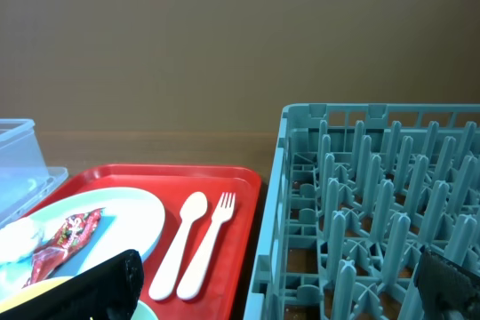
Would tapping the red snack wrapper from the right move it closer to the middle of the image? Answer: no
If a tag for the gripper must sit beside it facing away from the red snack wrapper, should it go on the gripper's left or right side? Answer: right
